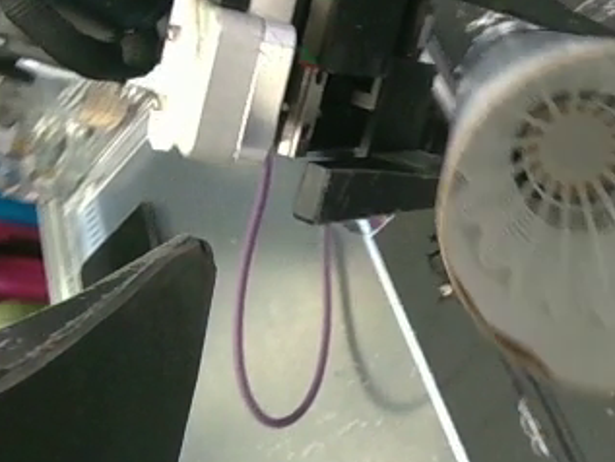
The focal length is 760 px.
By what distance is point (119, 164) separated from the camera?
0.943m

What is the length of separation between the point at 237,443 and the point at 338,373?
13.3 centimetres

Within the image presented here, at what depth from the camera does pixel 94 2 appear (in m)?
0.266

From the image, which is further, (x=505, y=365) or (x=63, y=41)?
(x=505, y=365)

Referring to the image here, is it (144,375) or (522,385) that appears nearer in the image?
(144,375)

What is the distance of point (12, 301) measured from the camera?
205.8cm

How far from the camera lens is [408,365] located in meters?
0.589

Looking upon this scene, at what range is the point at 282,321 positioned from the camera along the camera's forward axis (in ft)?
2.272

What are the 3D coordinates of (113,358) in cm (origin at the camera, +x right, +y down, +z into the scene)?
(-2.6, 1.7, 11.0)

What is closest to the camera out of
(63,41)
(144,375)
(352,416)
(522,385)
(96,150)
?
(144,375)

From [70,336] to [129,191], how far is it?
0.835 m

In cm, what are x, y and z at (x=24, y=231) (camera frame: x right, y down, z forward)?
(-74.5, -0.3, 216.3)

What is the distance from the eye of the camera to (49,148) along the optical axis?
100.6 cm

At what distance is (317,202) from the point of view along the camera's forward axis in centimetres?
25.9

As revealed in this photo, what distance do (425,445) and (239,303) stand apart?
22.6cm

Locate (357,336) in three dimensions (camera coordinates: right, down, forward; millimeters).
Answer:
(42, 85, 629)

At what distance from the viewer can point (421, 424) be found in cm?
57.2

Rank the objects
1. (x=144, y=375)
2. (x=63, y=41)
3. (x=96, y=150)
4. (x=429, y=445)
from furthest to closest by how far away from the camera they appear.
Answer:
1. (x=96, y=150)
2. (x=429, y=445)
3. (x=63, y=41)
4. (x=144, y=375)

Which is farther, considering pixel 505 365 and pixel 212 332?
pixel 212 332

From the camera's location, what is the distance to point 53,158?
1013 mm

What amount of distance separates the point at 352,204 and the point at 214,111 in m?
0.078

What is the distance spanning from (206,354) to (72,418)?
67.5 centimetres

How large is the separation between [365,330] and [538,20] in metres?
0.394
